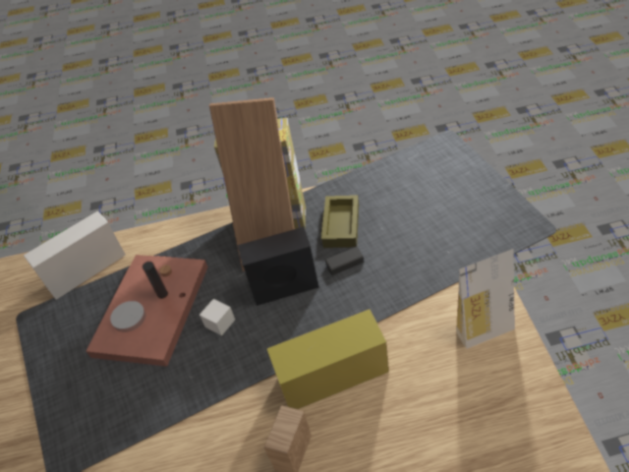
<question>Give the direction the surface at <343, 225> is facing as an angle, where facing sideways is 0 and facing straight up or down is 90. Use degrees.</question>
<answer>approx. 90 degrees</answer>
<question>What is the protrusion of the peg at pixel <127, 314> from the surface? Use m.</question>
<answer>approx. 0.009 m</answer>
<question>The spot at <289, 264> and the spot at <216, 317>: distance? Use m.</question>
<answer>approx. 0.111 m</answer>
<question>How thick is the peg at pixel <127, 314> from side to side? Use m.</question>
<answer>approx. 0.042 m</answer>
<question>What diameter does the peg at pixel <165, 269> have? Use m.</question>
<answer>approx. 0.015 m</answer>
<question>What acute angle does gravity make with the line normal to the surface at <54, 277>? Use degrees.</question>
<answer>approx. 90 degrees</answer>
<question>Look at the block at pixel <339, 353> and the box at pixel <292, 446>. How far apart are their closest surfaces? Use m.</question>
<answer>approx. 0.021 m</answer>
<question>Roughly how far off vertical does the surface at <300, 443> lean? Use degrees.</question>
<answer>approx. 0 degrees</answer>
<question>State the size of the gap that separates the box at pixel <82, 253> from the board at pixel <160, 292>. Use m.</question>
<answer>approx. 0.026 m</answer>
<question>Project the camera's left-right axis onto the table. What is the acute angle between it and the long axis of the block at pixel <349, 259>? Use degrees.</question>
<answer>approx. 22 degrees</answer>
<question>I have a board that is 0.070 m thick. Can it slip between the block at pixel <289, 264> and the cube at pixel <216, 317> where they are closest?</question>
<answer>no</answer>
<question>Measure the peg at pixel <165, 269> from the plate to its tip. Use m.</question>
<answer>approx. 0.007 m</answer>
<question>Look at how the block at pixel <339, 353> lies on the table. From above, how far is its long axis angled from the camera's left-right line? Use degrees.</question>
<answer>approx. 19 degrees</answer>
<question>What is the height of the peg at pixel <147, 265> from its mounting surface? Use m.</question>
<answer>approx. 0.060 m</answer>
